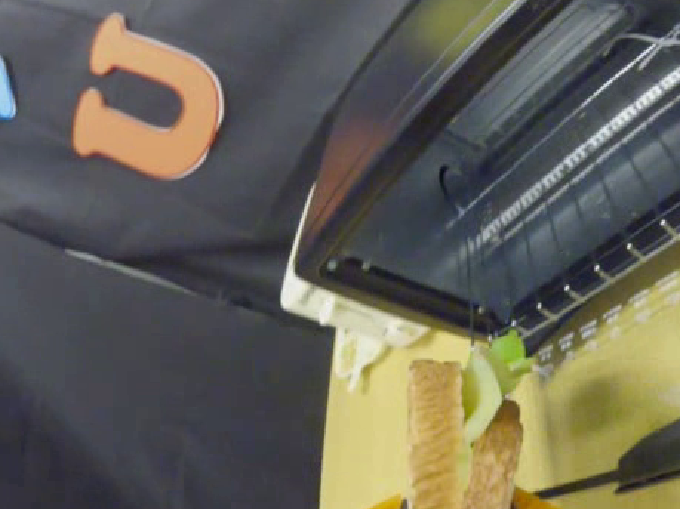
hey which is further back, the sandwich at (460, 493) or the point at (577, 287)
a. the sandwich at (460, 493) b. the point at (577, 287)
b
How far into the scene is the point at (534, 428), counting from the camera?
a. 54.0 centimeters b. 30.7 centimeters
b
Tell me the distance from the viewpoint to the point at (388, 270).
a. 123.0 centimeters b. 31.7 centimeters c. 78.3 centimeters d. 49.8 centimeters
b
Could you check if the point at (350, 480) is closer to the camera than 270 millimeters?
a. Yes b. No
b
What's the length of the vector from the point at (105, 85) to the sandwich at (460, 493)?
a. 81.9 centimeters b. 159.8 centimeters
a
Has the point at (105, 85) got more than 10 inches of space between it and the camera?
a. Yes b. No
a
